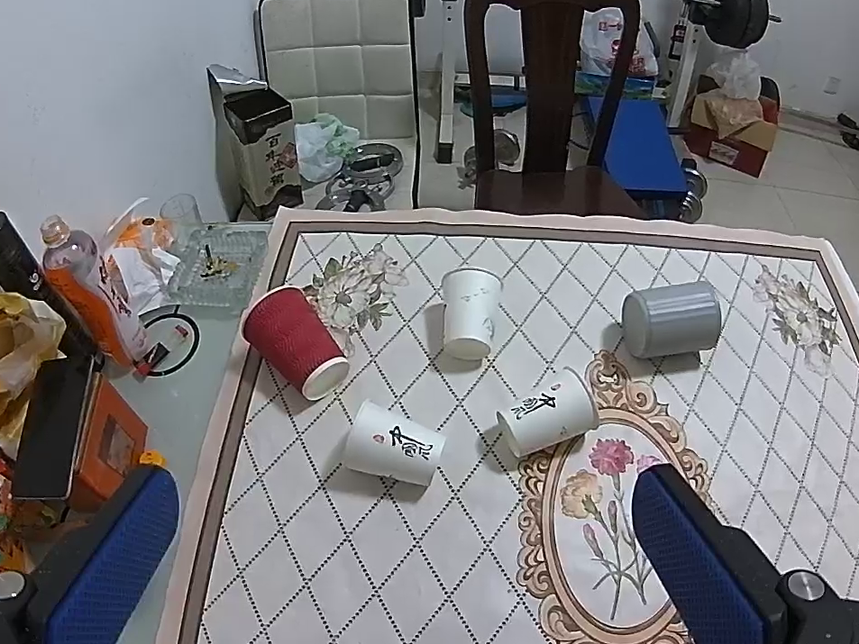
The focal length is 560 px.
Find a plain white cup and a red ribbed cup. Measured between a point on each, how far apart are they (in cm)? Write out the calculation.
Plain white cup: at (468, 312), depth ~ 59.2 cm
Red ribbed cup: at (295, 340), depth ~ 56.9 cm
Difference across the image ~ 18.4 cm
Depth difference = 59.2 - 56.9 = 2.3 cm
Total distance = sqrt(difference across the image**2 + depth difference**2) = sqrt(18.4**2 + 2.3**2) = 18.5 cm
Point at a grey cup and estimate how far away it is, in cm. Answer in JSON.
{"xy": [671, 319], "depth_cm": 55.3}
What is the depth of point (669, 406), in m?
0.562
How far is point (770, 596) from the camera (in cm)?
6.5
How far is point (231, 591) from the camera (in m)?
0.462
